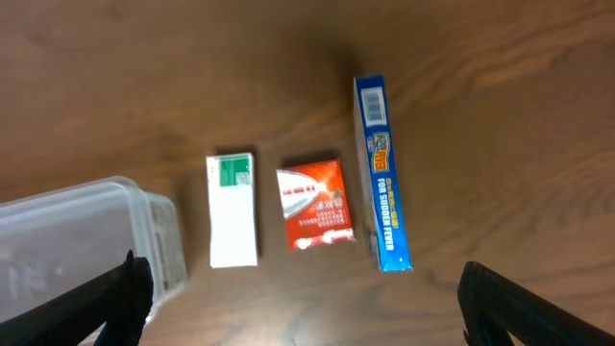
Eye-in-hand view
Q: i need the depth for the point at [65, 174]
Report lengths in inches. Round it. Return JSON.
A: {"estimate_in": 15}
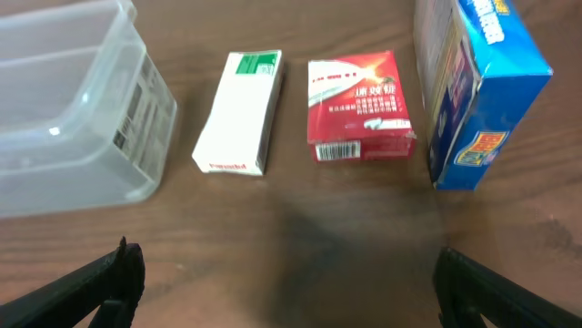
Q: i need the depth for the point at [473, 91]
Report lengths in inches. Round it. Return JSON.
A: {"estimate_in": 5}
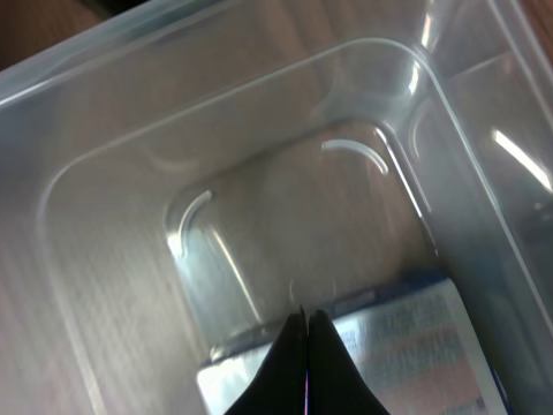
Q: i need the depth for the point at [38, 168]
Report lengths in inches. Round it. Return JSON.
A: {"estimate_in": 7}
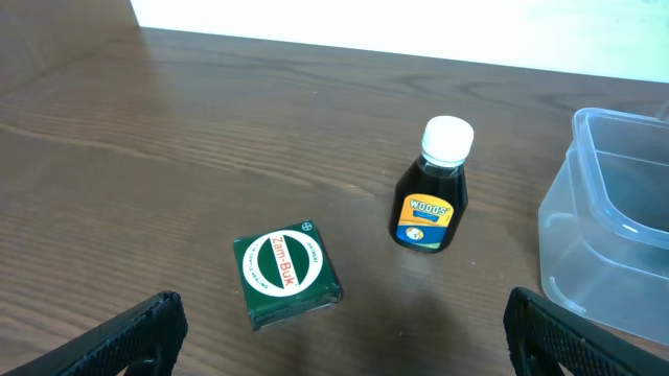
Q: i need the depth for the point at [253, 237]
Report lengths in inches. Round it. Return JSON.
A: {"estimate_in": 10}
